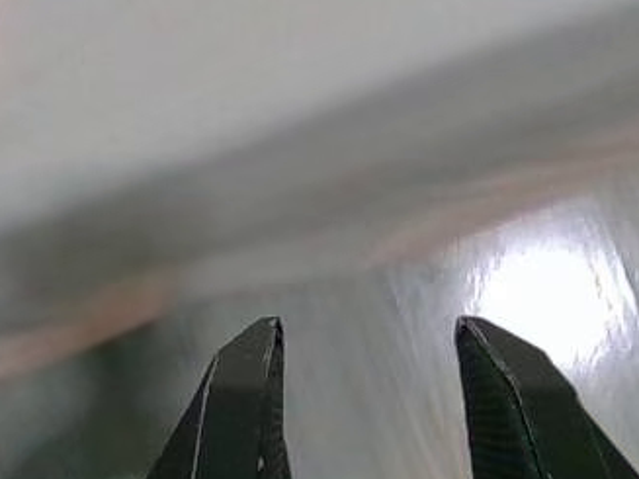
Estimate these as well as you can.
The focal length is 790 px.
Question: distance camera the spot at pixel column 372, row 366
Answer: approximately 58.6cm

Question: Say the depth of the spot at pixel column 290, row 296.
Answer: approximately 59.3cm

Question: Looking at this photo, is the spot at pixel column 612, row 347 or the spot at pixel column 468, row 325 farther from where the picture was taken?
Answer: the spot at pixel column 612, row 347

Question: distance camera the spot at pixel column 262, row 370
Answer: approximately 9.5cm

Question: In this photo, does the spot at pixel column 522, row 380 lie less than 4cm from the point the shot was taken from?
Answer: no

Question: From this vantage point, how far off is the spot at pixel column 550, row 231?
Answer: approximately 58.0cm

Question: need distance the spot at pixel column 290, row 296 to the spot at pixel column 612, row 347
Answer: approximately 23.5cm

